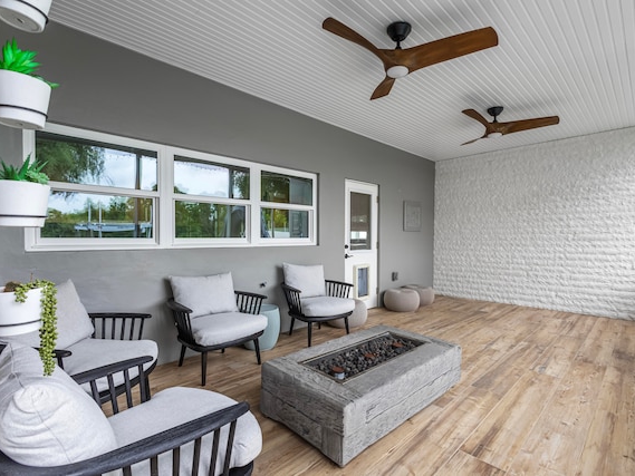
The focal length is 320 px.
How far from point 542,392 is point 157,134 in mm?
3863

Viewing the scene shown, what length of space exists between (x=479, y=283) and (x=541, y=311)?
3.64ft

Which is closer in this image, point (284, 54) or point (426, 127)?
point (284, 54)

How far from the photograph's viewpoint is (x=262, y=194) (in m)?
3.86

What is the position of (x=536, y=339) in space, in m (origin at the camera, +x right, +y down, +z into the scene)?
(2.55, 1.18, 3.65)

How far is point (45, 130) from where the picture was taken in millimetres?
2482

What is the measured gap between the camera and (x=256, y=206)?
377 centimetres

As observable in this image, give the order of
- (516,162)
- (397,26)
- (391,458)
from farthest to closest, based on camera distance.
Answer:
(516,162) → (397,26) → (391,458)

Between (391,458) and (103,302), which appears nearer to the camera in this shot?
(391,458)

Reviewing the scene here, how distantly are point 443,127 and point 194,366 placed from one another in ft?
14.1

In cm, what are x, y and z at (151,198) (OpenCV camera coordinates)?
(-152, -36, 306)

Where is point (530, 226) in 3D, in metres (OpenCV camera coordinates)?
(3.61, -0.19, 5.29)

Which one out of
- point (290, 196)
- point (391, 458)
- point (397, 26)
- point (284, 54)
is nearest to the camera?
point (391, 458)

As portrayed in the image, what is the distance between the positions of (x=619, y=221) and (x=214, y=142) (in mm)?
5616

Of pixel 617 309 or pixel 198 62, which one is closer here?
pixel 198 62

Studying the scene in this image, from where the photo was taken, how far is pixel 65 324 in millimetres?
2131

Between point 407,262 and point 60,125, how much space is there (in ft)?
16.7

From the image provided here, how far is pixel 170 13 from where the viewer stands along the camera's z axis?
2.37m

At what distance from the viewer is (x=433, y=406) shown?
2.24 meters

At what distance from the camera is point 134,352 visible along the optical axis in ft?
6.72

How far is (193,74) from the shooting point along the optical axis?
3207 mm

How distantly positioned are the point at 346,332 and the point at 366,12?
321cm

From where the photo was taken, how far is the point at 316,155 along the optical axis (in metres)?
4.32
